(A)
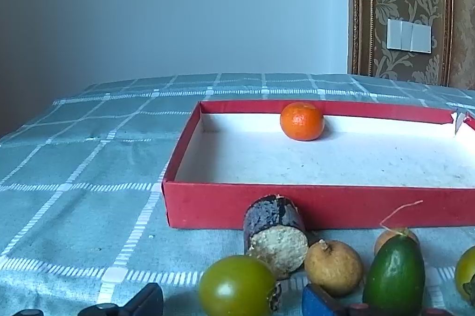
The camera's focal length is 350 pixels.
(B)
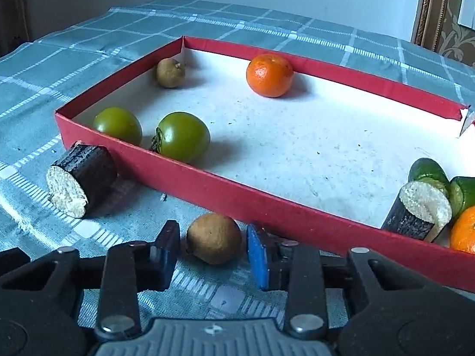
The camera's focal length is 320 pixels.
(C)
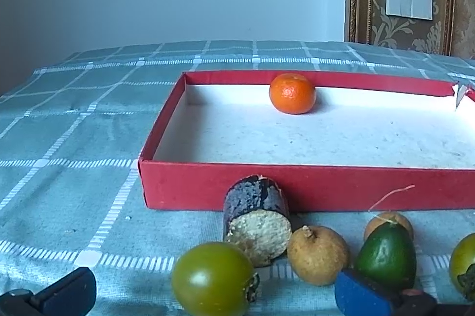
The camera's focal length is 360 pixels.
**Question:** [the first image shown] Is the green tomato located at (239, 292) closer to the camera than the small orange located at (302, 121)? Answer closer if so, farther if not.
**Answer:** Closer.

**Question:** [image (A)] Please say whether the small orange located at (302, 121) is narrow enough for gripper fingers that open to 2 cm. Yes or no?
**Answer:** No.

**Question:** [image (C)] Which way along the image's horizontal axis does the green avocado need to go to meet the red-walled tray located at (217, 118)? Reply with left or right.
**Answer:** Left.

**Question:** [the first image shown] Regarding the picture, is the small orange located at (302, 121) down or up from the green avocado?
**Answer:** Up.

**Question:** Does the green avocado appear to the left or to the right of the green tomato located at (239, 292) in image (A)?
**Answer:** Right.

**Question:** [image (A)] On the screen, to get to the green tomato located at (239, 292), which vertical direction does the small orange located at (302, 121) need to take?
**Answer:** Down.

